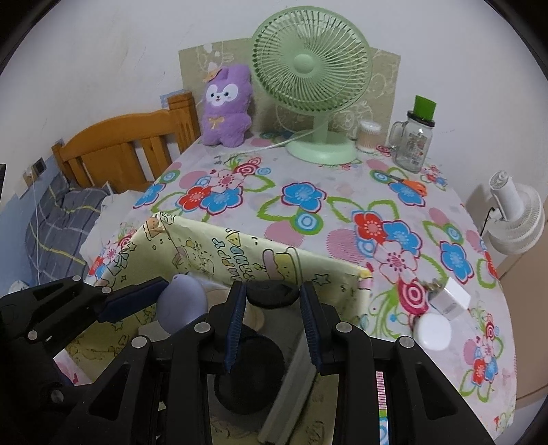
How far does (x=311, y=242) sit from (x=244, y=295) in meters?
0.177

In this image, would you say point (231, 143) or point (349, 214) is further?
point (231, 143)

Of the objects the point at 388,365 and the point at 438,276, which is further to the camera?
the point at 438,276

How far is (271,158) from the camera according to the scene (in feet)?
1.445

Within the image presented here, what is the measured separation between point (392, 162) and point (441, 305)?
0.376m

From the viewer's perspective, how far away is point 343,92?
11.03 inches

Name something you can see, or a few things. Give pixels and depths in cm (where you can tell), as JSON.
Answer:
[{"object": "white floor fan", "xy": [514, 219]}, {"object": "green fan", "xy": [311, 68], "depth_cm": 25.1}]

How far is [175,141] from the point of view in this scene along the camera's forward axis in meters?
0.602

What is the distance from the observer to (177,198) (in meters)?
0.355

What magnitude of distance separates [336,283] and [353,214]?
0.195 meters

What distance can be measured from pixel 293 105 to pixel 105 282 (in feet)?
1.269

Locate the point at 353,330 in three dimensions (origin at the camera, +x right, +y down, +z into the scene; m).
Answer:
(0.033, 0.039, 0.074)

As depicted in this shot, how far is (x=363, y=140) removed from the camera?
1.500 feet

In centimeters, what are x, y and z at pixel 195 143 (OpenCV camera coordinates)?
(-21.9, -25.9, 53.1)

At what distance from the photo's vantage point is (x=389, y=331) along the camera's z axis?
0.189 meters

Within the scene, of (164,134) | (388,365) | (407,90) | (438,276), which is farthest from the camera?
(164,134)

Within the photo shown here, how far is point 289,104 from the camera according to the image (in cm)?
33.4

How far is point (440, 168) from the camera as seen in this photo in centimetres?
50.6
